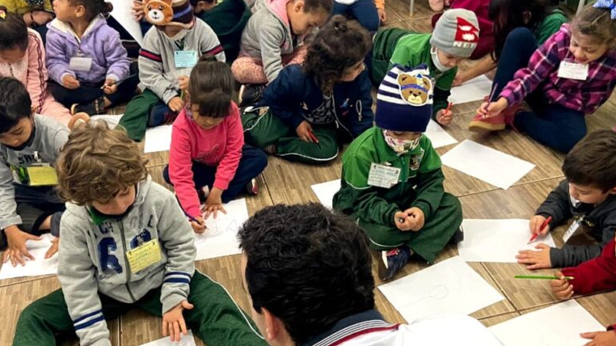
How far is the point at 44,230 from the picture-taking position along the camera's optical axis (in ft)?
7.23

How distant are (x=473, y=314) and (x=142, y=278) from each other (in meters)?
1.06

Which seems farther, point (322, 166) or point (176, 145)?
point (322, 166)

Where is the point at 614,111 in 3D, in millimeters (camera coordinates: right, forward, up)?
(1573, 2985, 318)

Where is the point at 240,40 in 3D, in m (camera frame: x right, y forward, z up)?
(-0.39, 3.28, 0.76)

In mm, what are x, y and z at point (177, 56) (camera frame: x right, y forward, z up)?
(-656, 2865, 583)

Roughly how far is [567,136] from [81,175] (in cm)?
211

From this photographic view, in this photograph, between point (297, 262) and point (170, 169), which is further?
point (170, 169)

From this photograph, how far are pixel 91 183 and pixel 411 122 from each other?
1017 millimetres

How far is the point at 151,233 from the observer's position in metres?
1.73

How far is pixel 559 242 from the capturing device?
2.18m

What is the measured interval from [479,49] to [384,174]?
166cm

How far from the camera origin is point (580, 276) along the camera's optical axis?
1914 mm

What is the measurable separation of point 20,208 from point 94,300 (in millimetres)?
703

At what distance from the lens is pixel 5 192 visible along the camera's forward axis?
82.8 inches

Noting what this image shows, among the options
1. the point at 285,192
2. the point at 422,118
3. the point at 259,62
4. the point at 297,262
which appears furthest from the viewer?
the point at 259,62

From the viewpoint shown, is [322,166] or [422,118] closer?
[422,118]

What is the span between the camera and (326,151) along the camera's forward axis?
8.66 ft

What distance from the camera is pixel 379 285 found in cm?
200

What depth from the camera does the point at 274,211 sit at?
1.12 meters

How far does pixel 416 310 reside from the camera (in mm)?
1887

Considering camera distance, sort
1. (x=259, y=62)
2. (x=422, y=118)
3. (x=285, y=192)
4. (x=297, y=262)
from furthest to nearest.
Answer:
(x=259, y=62), (x=285, y=192), (x=422, y=118), (x=297, y=262)

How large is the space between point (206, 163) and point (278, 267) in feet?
4.74
